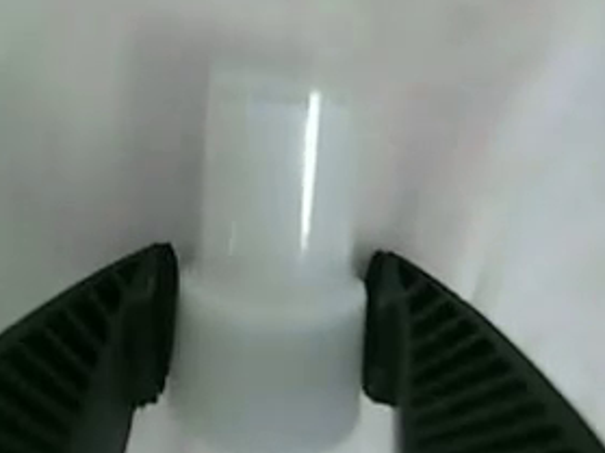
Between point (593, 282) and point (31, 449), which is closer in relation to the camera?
point (31, 449)

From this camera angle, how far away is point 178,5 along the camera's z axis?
0.423 feet

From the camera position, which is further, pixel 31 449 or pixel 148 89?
pixel 148 89

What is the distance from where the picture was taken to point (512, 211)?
145 mm

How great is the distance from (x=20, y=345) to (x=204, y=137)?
0.041m

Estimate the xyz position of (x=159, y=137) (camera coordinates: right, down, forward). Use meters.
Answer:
(-0.020, -0.012, 0.136)

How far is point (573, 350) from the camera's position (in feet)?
0.496

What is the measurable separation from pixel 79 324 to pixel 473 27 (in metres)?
0.065

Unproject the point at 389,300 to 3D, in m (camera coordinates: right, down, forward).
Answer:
(0.010, 0.009, 0.122)

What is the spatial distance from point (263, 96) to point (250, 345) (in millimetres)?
33

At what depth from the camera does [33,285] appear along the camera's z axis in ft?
0.466

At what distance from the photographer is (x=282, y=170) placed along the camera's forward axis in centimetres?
12.7

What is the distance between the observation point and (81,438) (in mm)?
100

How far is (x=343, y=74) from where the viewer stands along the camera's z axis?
0.134m

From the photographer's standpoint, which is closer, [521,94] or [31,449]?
[31,449]

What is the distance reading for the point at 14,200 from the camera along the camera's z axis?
0.450 feet

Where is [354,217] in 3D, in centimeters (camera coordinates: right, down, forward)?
(0.7, -0.1, 14.2)

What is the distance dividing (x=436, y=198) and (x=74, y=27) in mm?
56

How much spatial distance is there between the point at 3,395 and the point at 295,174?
0.154 ft

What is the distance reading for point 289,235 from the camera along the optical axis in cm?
12.6

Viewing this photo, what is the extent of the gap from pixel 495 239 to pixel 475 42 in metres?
0.029
